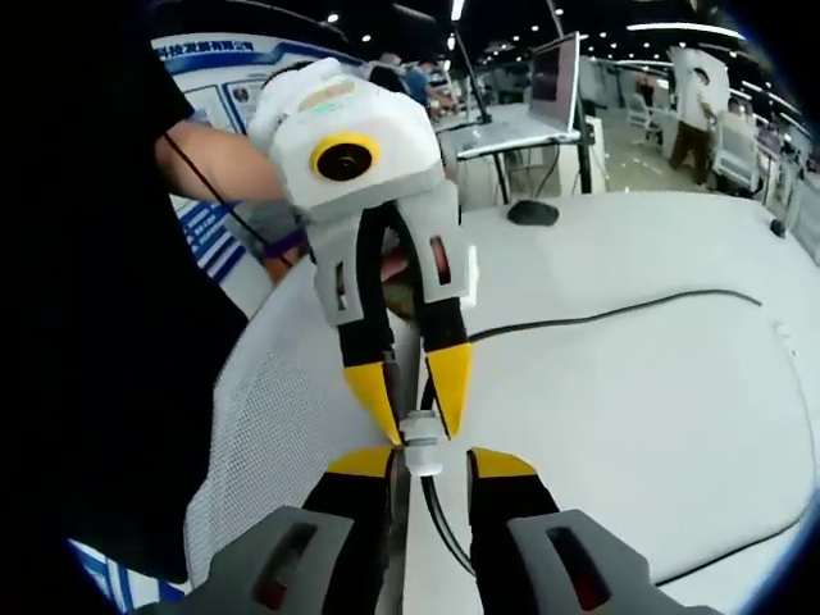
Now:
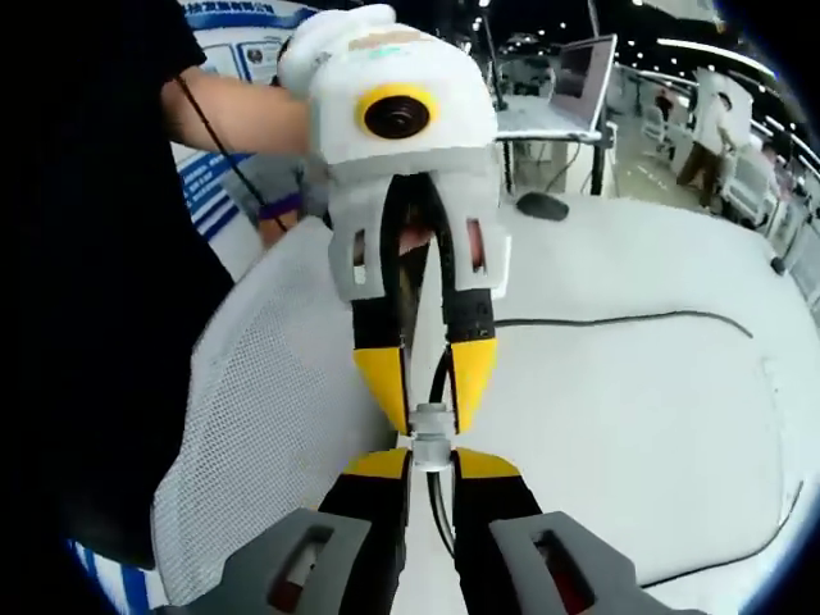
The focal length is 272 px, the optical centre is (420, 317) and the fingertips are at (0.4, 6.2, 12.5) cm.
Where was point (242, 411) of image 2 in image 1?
[264, 437]
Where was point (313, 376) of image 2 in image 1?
[330, 398]
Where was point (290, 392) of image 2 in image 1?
[310, 416]
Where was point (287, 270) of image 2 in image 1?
[294, 304]
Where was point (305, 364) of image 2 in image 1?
[321, 389]
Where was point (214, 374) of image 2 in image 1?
[236, 406]
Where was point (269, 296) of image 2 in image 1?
[281, 330]
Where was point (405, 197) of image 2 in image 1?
[379, 227]
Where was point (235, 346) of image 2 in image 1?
[253, 379]
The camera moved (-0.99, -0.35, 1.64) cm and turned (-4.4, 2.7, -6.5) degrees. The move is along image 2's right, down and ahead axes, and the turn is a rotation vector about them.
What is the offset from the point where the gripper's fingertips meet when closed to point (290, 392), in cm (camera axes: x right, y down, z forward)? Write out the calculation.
Match in image 1: (310, 416)
Lens distortion: too large to triangulate
Estimated depth ≈ 22.0 cm
Right of the camera ≈ -11.8 cm
Down from the camera ≈ 6.8 cm
From the fingertips = (right, down, depth) - fingertips = (-11.8, 6.8, 22.0) - (0.4, 6.2, 12.5) = (-12.2, 0.6, 9.5) cm
Between the fingers? no
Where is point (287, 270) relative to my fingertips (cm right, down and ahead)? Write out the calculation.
Match in image 1: (294, 304)
Lens distortion: small
With the camera's turn undone = (294, 304) rotated by (4.4, -2.7, 6.5) degrees = (280, 267)
Parallax in x = 280 - 287 = -7 px, too small to triangulate
Estimated depth ≈ 24.4 cm
Right of the camera ≈ -13.1 cm
Down from the camera ≈ -4.7 cm
From the fingertips = (right, down, depth) - fingertips = (-13.1, -4.7, 24.4) - (0.4, 6.2, 12.5) = (-13.5, -10.9, 11.9) cm
Between the fingers? no
